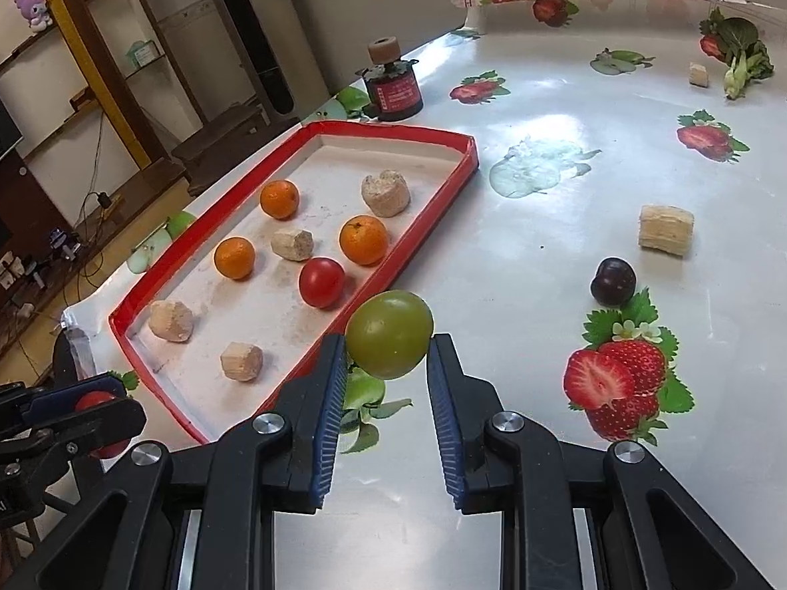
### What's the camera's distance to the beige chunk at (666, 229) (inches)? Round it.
Approximately 8 in.

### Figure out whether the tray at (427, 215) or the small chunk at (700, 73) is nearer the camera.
The tray, by the look of it.

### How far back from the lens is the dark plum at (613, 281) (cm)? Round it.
Around 20 cm.

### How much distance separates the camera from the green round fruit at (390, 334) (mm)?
Roughly 114 mm from the viewpoint.

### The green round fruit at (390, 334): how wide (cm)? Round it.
I'd say 3 cm.

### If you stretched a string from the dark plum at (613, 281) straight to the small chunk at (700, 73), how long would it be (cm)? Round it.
That's roughly 33 cm.

